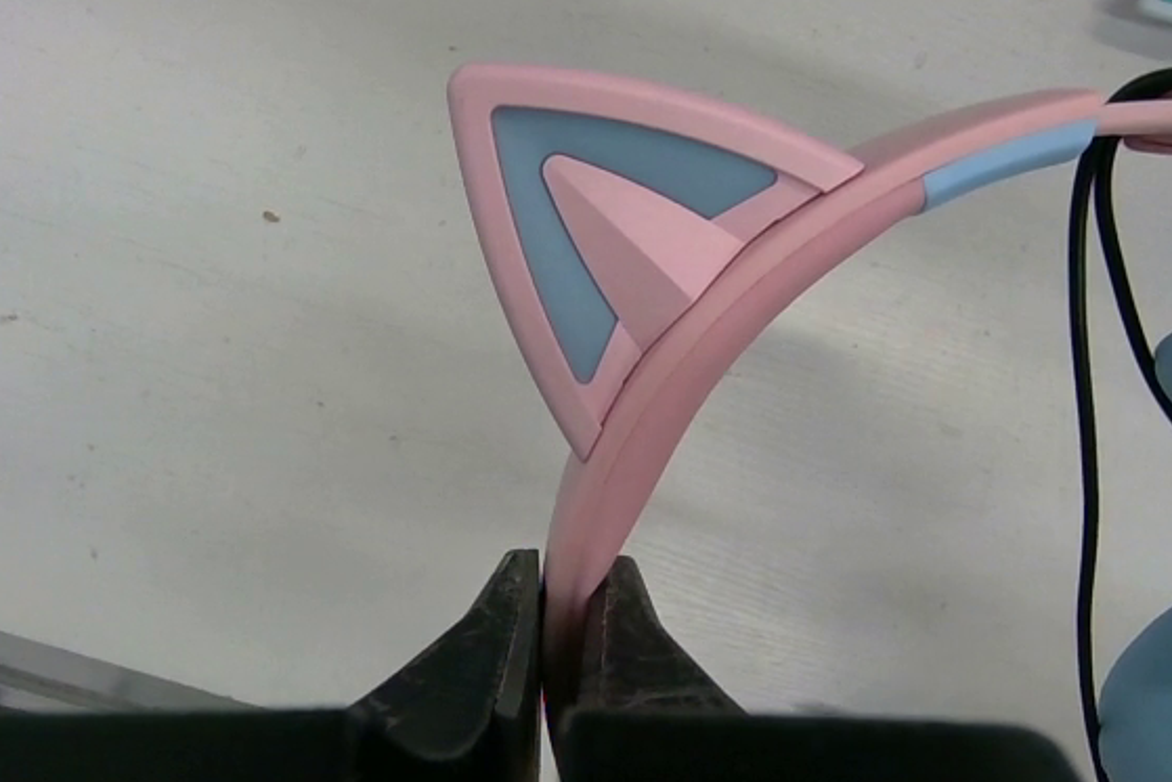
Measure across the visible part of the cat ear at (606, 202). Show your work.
True size ≈ 4.0 cm
Edges: (464, 68), (702, 293)
Size in pixels = √((702 − 464)² + (293 − 68)²) = 328 px
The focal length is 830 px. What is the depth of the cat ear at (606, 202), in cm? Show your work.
Distance from the camera = focal length × true size / size in pixels = 830 × 4.0 / 328 = 10.1 cm
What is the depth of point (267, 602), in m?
0.36
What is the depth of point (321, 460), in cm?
35.3
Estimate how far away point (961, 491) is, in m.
0.36
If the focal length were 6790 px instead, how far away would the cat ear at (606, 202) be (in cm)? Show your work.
Distance from the camera = focal length × true size / size in pixels = 6790 × 4.0 / 328 = 82.8 cm
